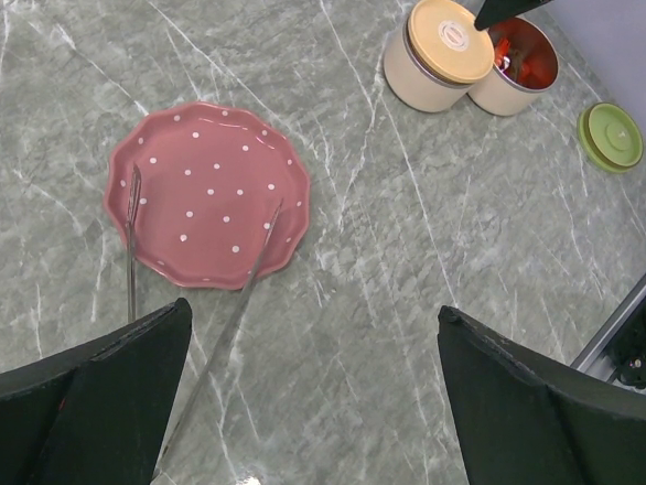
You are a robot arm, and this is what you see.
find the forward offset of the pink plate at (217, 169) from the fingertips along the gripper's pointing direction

27.4 cm

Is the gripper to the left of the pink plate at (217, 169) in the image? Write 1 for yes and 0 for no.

0

